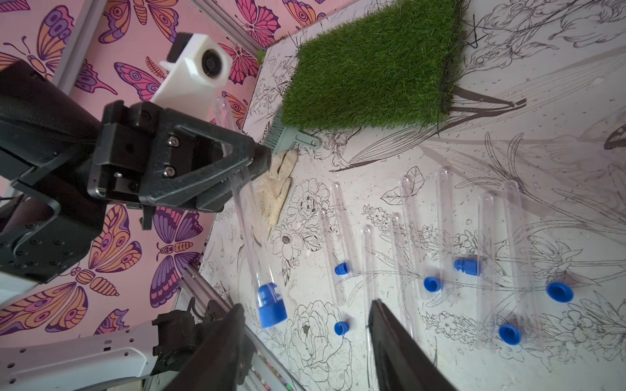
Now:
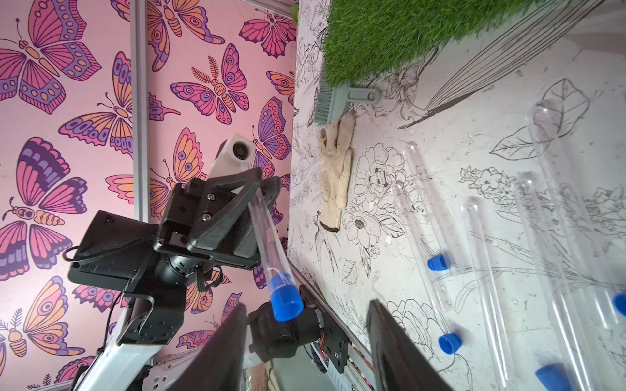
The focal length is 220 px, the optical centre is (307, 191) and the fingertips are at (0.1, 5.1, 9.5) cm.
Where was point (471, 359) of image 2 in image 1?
[353, 339]
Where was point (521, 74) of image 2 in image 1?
[399, 158]
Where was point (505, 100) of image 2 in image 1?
[390, 169]
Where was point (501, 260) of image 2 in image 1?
[378, 266]
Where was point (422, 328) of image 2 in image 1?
[322, 323]
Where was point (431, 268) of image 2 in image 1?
[337, 273]
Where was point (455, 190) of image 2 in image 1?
[359, 219]
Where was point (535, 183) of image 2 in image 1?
[399, 219]
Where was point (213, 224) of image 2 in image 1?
[181, 187]
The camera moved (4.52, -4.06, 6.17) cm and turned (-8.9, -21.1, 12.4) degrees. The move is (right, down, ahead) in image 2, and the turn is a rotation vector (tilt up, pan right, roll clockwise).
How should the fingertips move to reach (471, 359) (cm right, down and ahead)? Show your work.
In image 1: (353, 339)
Lens distortion: small
Without the rotation = (353, 339) rotated by (8.9, 21.1, -12.4) degrees = (472, 292)
Disparity in y = 292 - 359 = -67 px
Pixels from centre = 292 - 191 = 101 px
Depth = (focal length · move down - pixels from centre · move ahead) / disparity = (220 · (-4.06) - 101 · 6.17) / (-67) = (-893.2 - 623.17) / (-67) = -1516.37 / (-67) = 22.6 cm
Right of the camera ≈ 16.9 cm
Down from the camera ≈ 16.1 cm
Offset = (right, down, depth) - fingertips = (16.9, 16.1, 22.6) - (0.1, 5.1, 9.5) = (16.8, 11.0, 13.1) cm
Between the fingers? no
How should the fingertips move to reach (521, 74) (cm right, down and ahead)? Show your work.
In image 1: (399, 158)
Lens distortion: small
Without the rotation = (399, 158) rotated by (8.9, 21.1, -12.4) degrees = (508, 71)
Disparity in x = 508 - 521 = -13 px
Pixels from centre = 508 - 307 = 201 px
Depth = (focal length · move right - pixels from centre · move ahead) / disparity = (220 · 4.52 - 201 · 6.17) / (-13) = (994.4 - 1240.17) / (-13) = -245.77 / (-13) = 18.9 cm
Right of the camera ≈ 18.5 cm
Down from the camera ≈ -9.4 cm
Offset = (right, down, depth) - fingertips = (18.5, -9.4, 18.9) - (0.1, 5.1, 9.5) = (18.4, -14.5, 9.4) cm
Between the fingers? no
